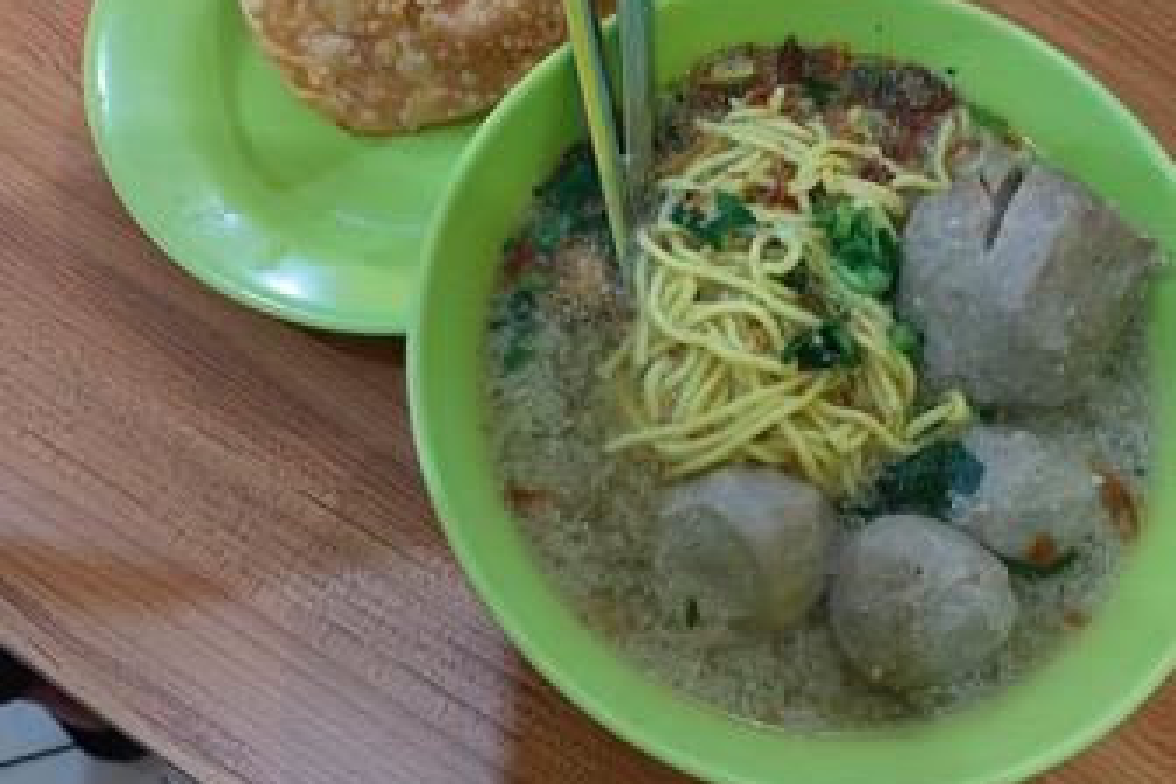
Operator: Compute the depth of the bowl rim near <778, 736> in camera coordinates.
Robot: 49 centimetres
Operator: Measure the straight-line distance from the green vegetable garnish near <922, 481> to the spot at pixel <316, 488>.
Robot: 15 centimetres
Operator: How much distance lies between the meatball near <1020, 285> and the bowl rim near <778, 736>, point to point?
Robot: 11 centimetres
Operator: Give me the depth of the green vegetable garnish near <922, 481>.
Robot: 52 centimetres
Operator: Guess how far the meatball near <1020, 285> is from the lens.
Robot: 51 centimetres
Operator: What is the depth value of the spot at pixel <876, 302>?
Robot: 54 centimetres
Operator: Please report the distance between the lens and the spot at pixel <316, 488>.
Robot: 58 centimetres
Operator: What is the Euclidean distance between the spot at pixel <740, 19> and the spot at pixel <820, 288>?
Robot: 7 centimetres
